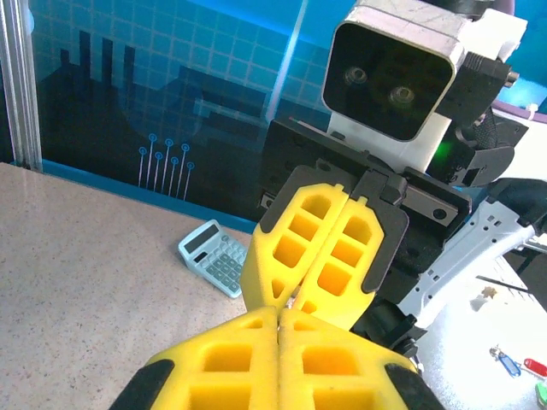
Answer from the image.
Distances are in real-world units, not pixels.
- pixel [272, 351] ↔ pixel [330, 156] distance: 10.3 cm
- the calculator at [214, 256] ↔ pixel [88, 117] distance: 41.0 cm
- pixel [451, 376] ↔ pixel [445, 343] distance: 7.2 cm
